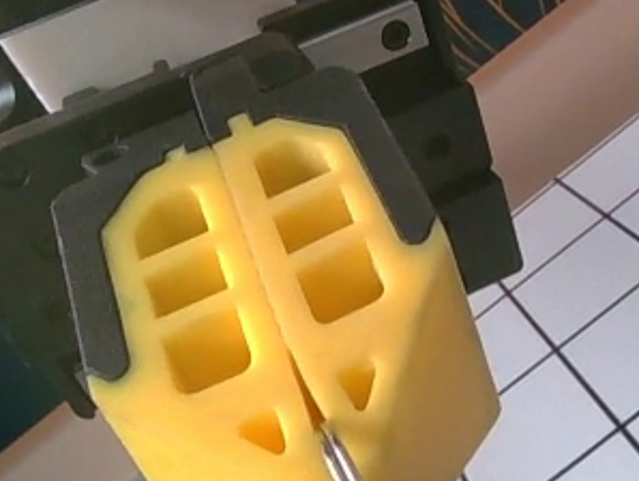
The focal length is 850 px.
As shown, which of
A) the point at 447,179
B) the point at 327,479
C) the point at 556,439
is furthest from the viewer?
the point at 556,439

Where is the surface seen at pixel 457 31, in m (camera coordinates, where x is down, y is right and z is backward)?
(-0.192, 0.127, -0.769)

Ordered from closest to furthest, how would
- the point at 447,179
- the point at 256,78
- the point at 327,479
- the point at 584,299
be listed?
the point at 327,479 → the point at 256,78 → the point at 447,179 → the point at 584,299

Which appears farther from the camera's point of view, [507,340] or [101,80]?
[507,340]

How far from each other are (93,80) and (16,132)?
19mm

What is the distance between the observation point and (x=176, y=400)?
0.11m

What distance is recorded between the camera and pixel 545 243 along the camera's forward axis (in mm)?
696

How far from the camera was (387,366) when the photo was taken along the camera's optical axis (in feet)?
0.34

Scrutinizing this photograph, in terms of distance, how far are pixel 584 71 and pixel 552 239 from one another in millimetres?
197

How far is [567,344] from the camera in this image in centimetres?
58.2

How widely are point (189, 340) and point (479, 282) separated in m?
0.09

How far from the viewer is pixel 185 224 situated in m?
0.13

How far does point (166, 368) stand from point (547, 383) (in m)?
0.49

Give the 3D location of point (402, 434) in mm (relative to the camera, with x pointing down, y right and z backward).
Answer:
(23, 10, -102)

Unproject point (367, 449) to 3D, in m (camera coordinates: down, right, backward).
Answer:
(0.024, 0.006, -0.098)

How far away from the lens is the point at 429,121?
170 millimetres

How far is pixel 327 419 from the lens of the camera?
0.10 metres

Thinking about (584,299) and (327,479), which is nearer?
(327,479)

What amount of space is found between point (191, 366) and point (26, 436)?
79.7 cm

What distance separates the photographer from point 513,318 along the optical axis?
64.9cm

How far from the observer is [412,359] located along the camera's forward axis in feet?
0.34

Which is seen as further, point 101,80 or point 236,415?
point 101,80

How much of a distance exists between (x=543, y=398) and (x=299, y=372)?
48.4 cm
